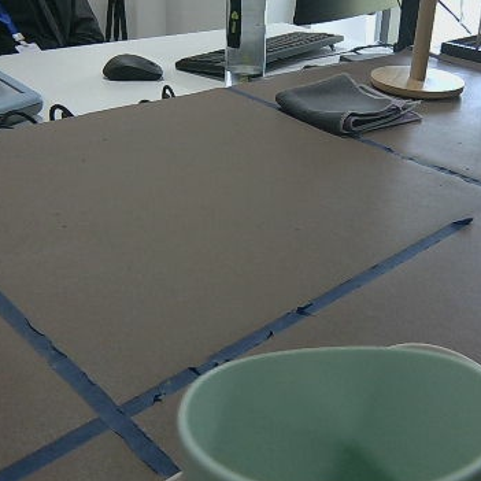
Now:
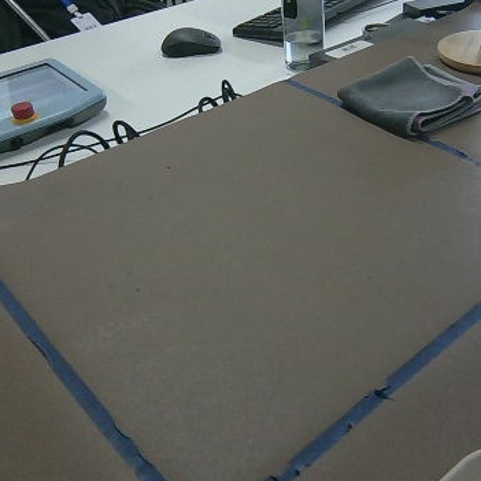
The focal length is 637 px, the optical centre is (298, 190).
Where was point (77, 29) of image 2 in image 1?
[19, 52]
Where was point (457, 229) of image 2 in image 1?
[381, 200]
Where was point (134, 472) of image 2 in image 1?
[47, 360]
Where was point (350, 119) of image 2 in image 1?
[285, 119]
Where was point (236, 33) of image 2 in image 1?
[178, 66]
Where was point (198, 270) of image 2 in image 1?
[127, 214]
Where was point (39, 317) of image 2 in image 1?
out of view
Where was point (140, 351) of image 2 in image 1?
[62, 270]
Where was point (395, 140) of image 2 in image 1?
[327, 136]
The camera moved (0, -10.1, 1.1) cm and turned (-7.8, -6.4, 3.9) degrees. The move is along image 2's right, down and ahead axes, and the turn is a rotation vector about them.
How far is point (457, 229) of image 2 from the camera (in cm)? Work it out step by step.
Match in image 1: (381, 200)
Lens distortion: small
Without the rotation = (381, 200) rotated by (7.8, 6.4, -3.9) degrees = (453, 104)
Disparity in y = 104 - 229 = -125 px
Pixels from centre = 104 - 190 = -86 px
Depth = (focal length * move down - pixels from centre * move ahead) / disparity = (637 * (-10.1) - (-86) * 1.1) / (-125) = (-6433.7 - (-94.6)) / (-125) = -6339.1 / (-125) = 50.7 cm
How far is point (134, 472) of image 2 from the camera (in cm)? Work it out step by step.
Match in image 1: (47, 360)
Lens distortion: small
Without the rotation = (47, 360) rotated by (7.8, 6.4, -3.9) degrees = (140, 279)
Disparity in y = 279 - 472 = -193 px
Pixels from centre = 279 - 190 = 89 px
Depth = (focal length * move down - pixels from centre * move ahead) / disparity = (637 * (-10.1) - 89 * 1.1) / (-193) = (-6433.7 - 97.9) / (-193) = -6531.6 / (-193) = 33.8 cm
